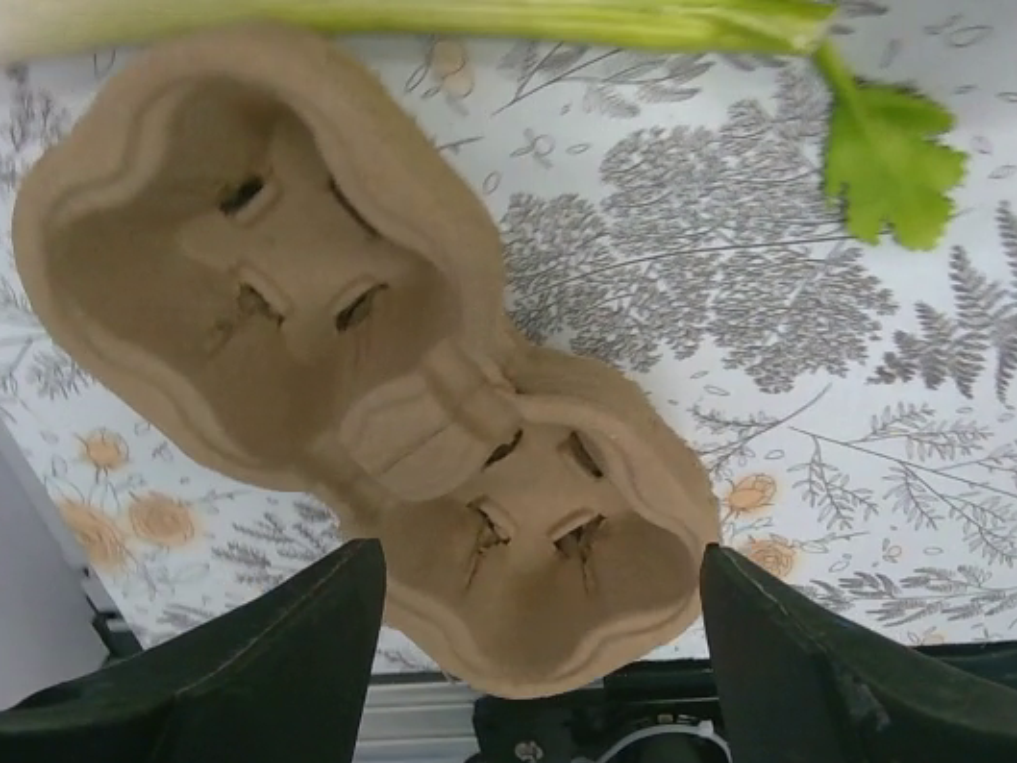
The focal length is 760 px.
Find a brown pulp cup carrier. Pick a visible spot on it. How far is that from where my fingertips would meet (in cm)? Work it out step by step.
Where the fingertips would meet: at (541, 559), depth ≈ 14.9 cm
Brown pulp cup carrier: at (248, 245), depth ≈ 22.0 cm
Forward = object depth - fingertip depth = 22.0 - 14.9 = 7.1 cm
Right of the fingertips ≈ -8.6 cm
Down from the fingertips ≈ -8.3 cm
Distance = sqrt(forward^2 + right^2 + down^2) = sqrt(7.1^2 + (-8.6)^2 + (-8.3)^2) = 13.9 cm
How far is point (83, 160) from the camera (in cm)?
16.6
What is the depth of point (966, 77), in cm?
21.6
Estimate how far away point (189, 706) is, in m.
0.071
